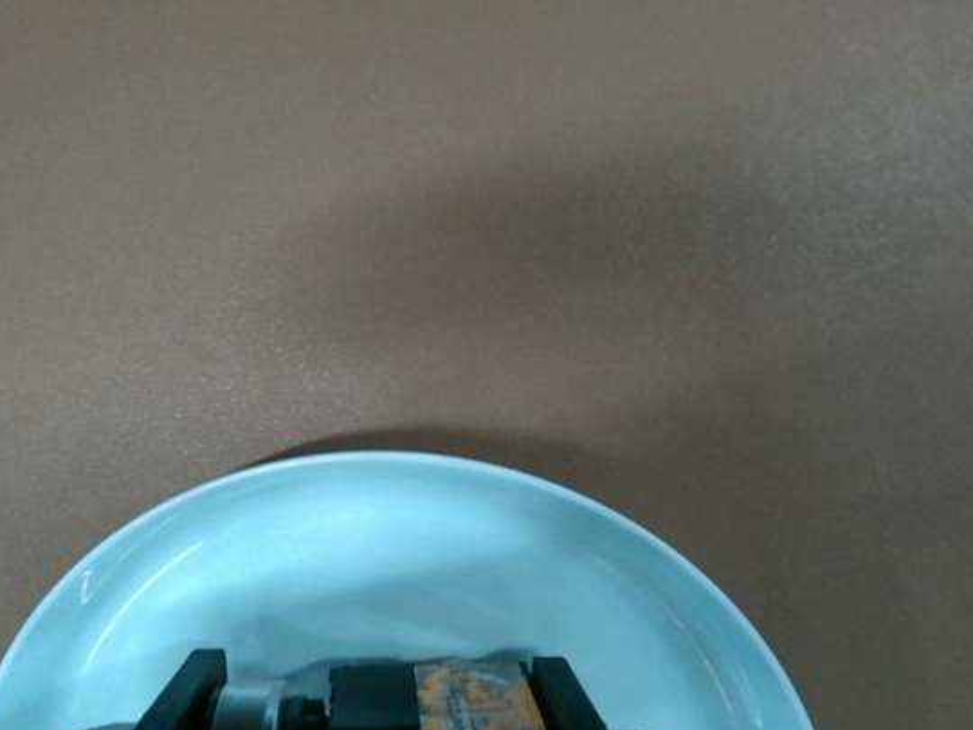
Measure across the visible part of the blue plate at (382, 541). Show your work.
Actual span: about 14.3 cm
Opposite edges: (31, 614), (746, 621)
Apparent span = sqrt((746 - 31)^2 + (621 - 614)^2) = 715 px
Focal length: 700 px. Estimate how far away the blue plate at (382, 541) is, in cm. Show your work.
Depth = focal length * actual span / apparent span = 700 * 14.3 / 715 = 14.0 cm
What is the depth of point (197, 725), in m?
0.135
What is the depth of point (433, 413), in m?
0.149
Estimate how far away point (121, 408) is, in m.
0.153
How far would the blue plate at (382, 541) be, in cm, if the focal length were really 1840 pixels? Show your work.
Depth = focal length * actual span / apparent span = 1840 * 14.3 / 715 = 36.8 cm
